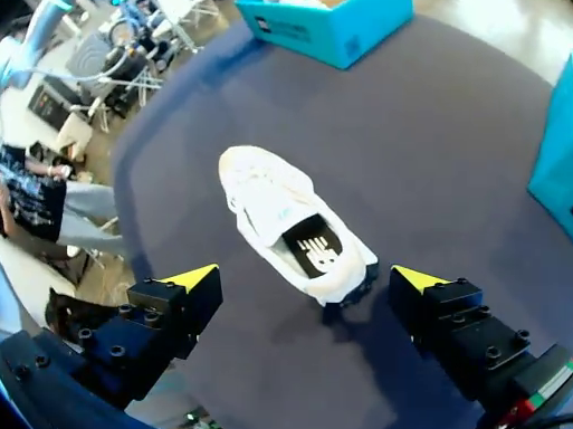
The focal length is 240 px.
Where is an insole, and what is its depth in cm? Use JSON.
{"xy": [311, 241], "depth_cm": 28.5}
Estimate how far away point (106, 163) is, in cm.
225.9
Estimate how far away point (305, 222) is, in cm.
29.7
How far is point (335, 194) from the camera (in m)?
0.343
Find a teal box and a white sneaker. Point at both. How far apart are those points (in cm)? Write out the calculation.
Teal box: pixel (338, 35), depth ≈ 36.5 cm
White sneaker: pixel (284, 219), depth ≈ 23.9 cm
Gap across the image ≈ 31.9 cm
Depth gap = 36.5 - 23.9 = 12.6 cm
Total distance = sqrt(gap across the image^2 + depth gap^2) = sqrt(31.9^2 + 12.6^2) = 34.3 cm
